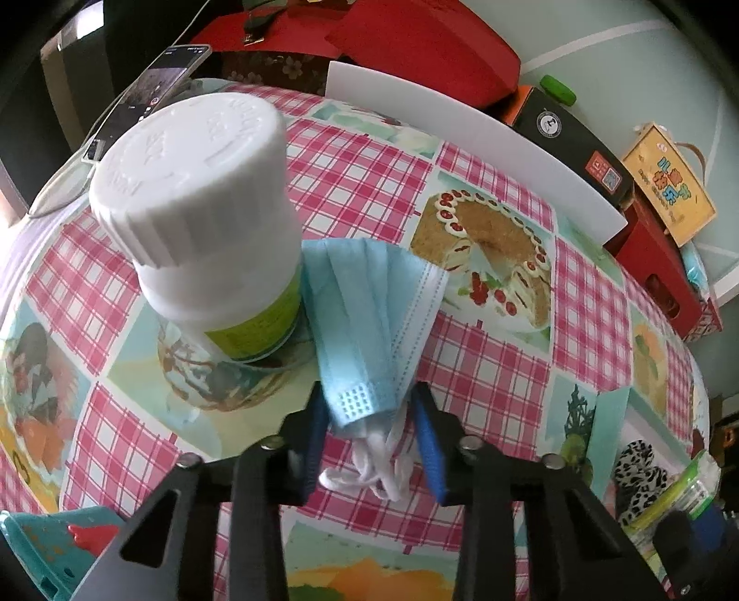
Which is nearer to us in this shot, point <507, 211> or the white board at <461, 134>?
point <507, 211>
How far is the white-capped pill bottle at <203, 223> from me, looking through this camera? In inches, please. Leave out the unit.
1.7
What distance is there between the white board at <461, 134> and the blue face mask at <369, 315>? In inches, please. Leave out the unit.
10.0
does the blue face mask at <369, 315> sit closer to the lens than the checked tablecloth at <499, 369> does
yes
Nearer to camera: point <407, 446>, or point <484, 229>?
point <407, 446>
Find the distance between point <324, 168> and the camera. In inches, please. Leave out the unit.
7.0
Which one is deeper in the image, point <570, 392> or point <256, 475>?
point <570, 392>
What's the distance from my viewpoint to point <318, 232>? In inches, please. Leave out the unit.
6.3
